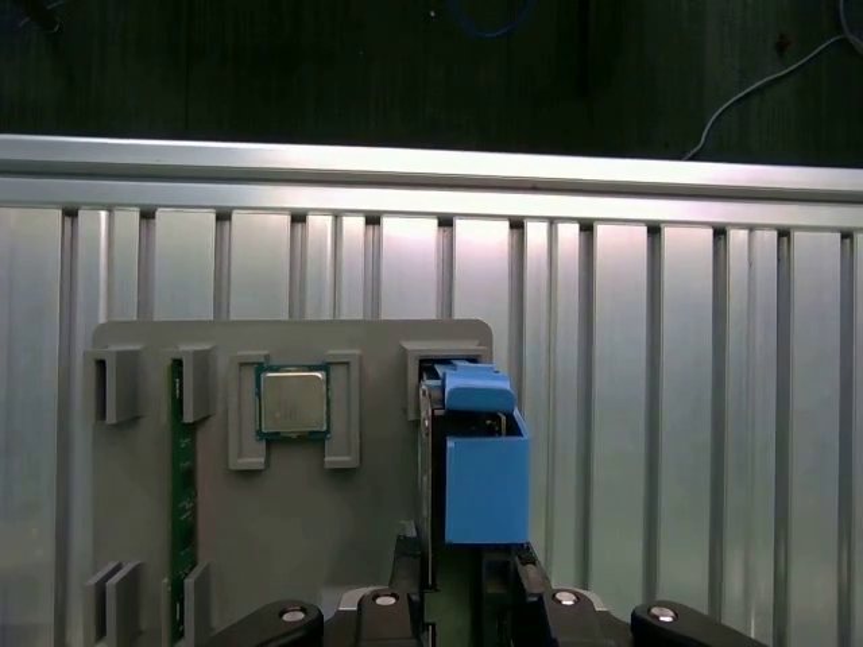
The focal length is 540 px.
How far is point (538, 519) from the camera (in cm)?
29.7
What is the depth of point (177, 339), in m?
0.273
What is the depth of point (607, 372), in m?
0.300
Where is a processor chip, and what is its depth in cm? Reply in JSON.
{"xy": [291, 391], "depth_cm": 26.6}
